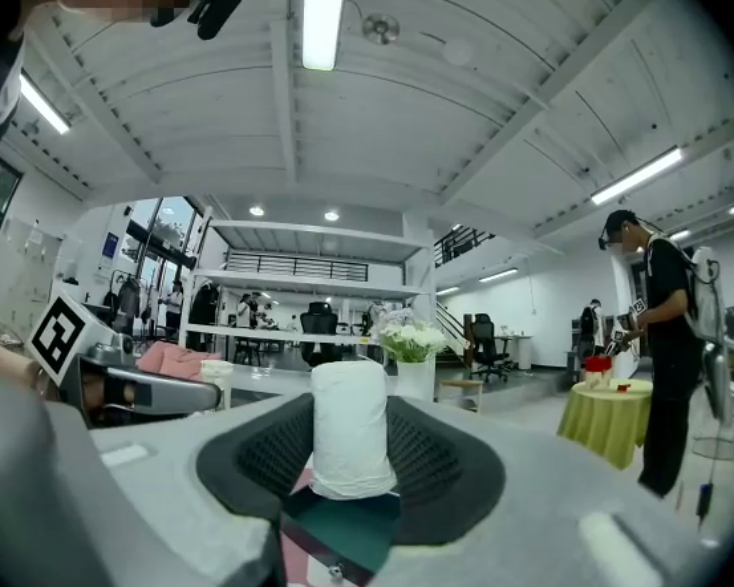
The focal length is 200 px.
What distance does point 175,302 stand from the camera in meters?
3.277

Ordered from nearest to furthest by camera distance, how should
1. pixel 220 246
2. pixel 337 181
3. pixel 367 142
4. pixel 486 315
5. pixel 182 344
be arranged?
pixel 182 344 → pixel 367 142 → pixel 337 181 → pixel 486 315 → pixel 220 246

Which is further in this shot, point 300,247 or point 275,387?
point 300,247

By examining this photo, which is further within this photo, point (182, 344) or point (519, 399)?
point (519, 399)

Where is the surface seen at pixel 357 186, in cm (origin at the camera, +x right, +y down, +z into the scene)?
(-10.2, -130.0, 227.8)

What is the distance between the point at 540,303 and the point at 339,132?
15.320 ft

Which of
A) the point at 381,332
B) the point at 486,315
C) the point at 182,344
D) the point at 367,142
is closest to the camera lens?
the point at 381,332

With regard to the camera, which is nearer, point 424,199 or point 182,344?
point 182,344

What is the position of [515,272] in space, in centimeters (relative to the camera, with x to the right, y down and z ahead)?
(351.8, -49.9, 418.4)

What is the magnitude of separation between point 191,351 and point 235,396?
0.454 metres

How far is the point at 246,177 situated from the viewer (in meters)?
1.989

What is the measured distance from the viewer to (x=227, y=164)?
184.3 centimetres

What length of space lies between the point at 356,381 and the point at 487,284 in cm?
578.3

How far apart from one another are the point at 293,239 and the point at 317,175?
1035 mm

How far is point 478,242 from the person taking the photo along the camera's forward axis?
14.818ft

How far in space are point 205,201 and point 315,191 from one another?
5.233 meters

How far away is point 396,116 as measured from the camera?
4.763 feet

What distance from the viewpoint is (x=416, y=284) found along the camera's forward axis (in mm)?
2094

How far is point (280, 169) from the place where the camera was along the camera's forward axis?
206.3 centimetres

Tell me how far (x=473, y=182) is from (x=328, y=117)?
163.2 centimetres

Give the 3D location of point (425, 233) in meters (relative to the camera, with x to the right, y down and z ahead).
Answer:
(0.727, -0.749, 2.405)

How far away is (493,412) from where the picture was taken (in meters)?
2.270

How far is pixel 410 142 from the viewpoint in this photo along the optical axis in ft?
5.734
